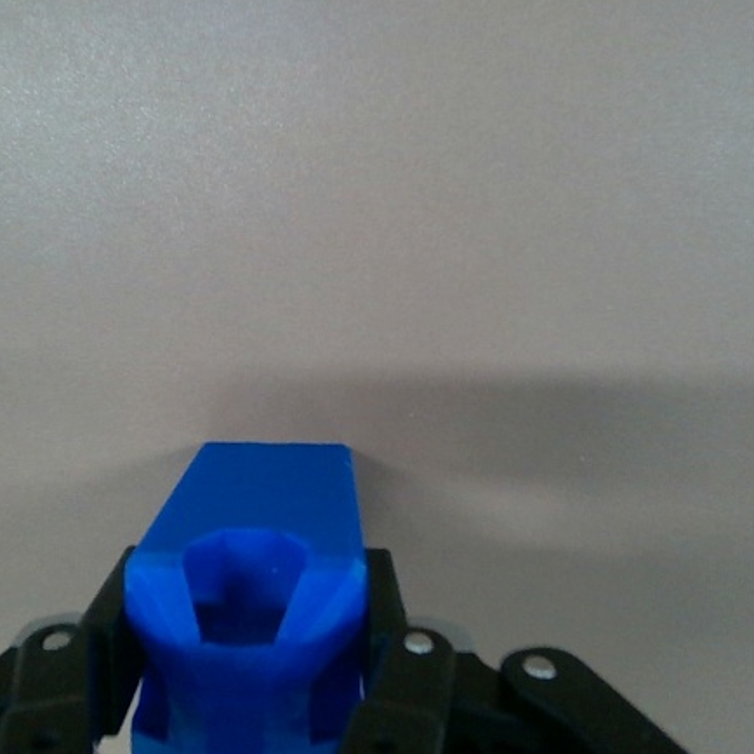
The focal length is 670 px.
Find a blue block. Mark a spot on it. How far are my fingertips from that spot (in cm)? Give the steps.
Where the fingertips would meet: at (266, 568), depth: about 15.5 cm
Blue block: at (244, 575), depth: about 13.8 cm
Ahead = object depth - fingertip depth = 13.8 - 15.5 = -1.7 cm
Right of the fingertips: about -0.4 cm
Down from the fingertips: about -0.4 cm
Total distance = sqrt(ahead^2 + right^2 + down^2) = sqrt((-1.7)^2 + (-0.4)^2 + (-0.4)^2) = 1.8 cm
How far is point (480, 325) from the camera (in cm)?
19.7
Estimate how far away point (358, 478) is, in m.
0.205
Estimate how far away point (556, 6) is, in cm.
18.6
